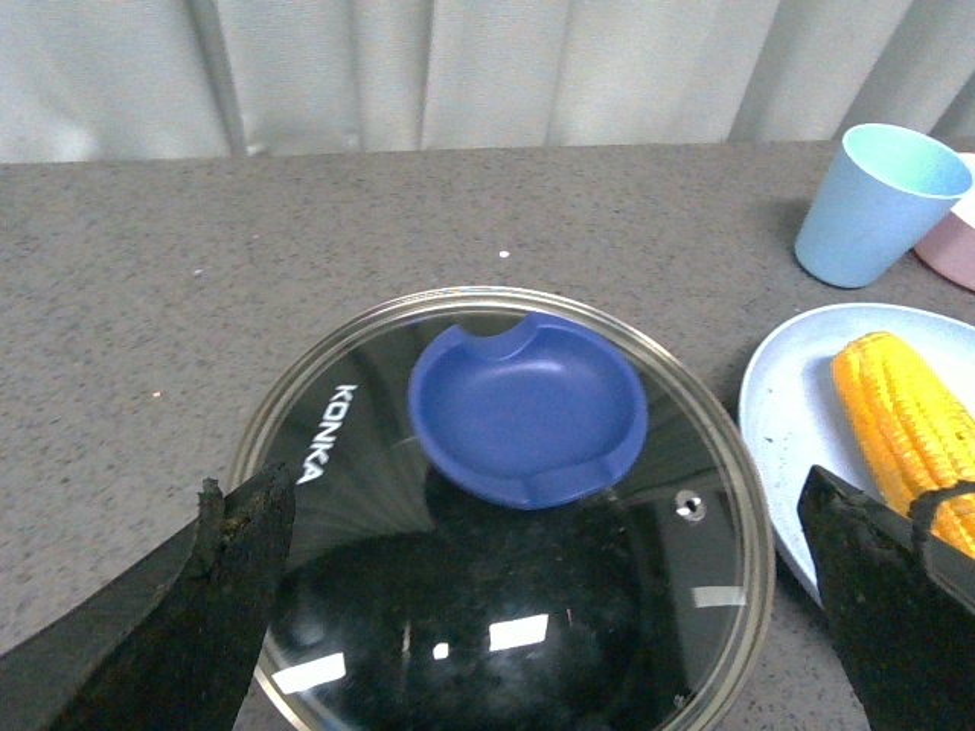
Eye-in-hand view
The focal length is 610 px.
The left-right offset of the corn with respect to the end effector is 186 mm right.
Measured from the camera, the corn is 278 mm away.
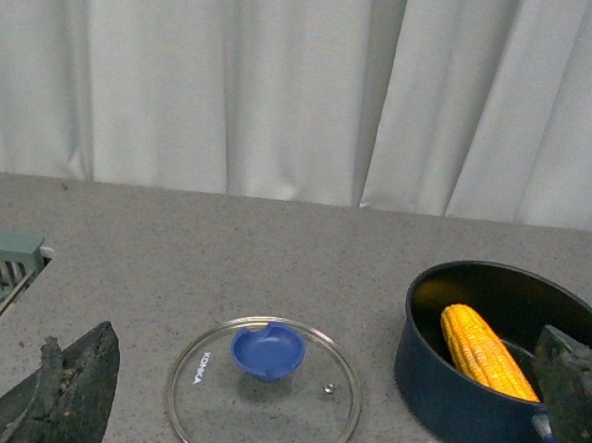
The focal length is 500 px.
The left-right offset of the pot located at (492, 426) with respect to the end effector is 151 mm right.
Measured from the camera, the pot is 368 mm away.
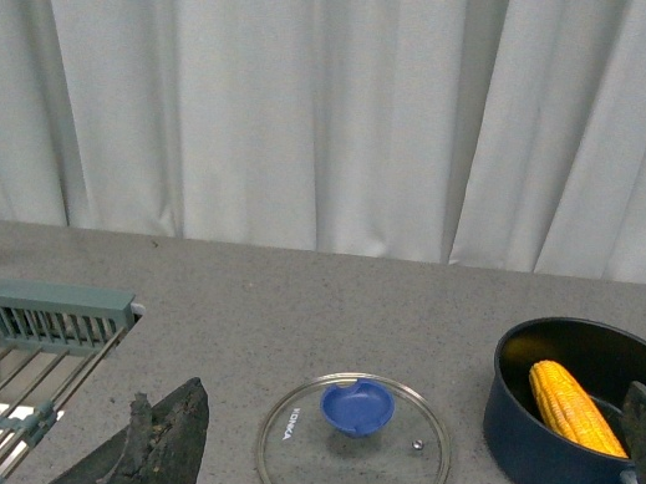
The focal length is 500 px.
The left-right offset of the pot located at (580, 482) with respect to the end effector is 151 mm right.
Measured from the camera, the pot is 369 mm away.
